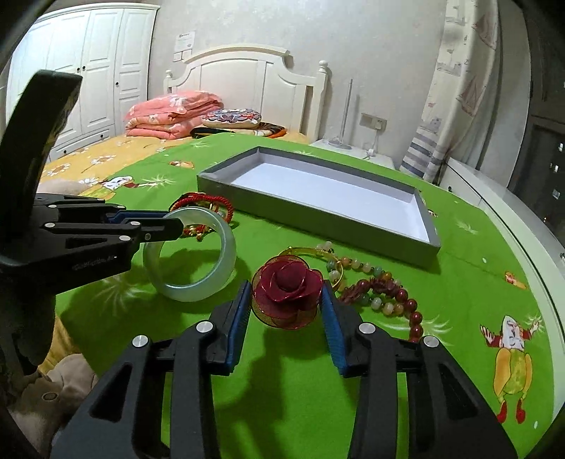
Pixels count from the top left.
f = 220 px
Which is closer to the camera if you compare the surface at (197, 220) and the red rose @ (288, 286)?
The red rose @ (288, 286) is nearer the lens.
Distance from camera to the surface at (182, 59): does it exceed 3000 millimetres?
nope
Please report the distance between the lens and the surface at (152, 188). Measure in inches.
Looks like 11.3 inches.
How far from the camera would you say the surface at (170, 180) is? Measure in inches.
Somewhere near 12.2 inches.
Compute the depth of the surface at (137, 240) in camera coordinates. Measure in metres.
It's 0.114 metres away.
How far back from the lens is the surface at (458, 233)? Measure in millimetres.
It's roughly 279 millimetres from the lens.
